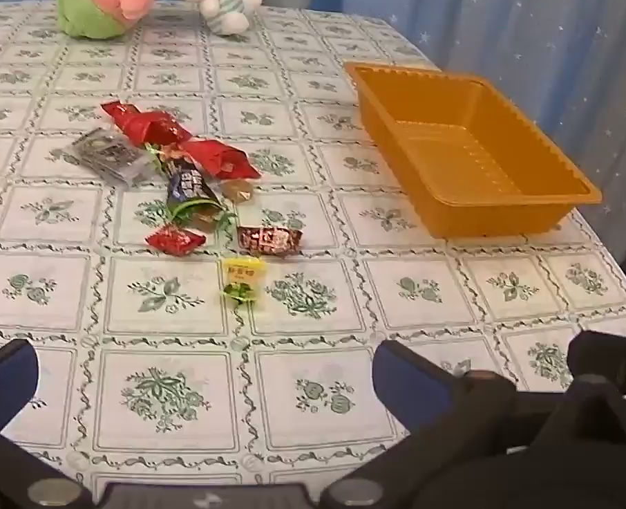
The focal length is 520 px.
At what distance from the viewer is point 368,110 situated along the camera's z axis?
55.3cm

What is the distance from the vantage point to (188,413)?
11.58 inches

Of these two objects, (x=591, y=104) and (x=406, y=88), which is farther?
(x=591, y=104)

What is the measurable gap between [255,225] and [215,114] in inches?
7.46

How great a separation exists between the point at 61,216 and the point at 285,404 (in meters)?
0.239

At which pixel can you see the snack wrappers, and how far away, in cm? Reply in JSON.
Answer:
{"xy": [193, 183], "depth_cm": 43.1}

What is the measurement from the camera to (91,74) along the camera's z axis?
0.570 meters

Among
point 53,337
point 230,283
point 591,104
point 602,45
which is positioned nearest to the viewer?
point 53,337

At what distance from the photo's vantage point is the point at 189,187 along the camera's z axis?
428mm

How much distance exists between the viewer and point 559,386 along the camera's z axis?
1.199 ft

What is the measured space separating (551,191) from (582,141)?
0.896 meters

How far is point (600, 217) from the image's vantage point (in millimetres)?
1324

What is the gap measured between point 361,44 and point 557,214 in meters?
0.489

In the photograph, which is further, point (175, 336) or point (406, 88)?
point (406, 88)

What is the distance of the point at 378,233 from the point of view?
1.495ft

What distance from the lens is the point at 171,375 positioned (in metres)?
0.310

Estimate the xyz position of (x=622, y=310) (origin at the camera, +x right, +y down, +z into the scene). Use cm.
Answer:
(31.3, 6.0, 44.8)

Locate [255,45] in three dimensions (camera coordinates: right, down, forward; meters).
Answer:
(-0.078, -0.314, 0.731)
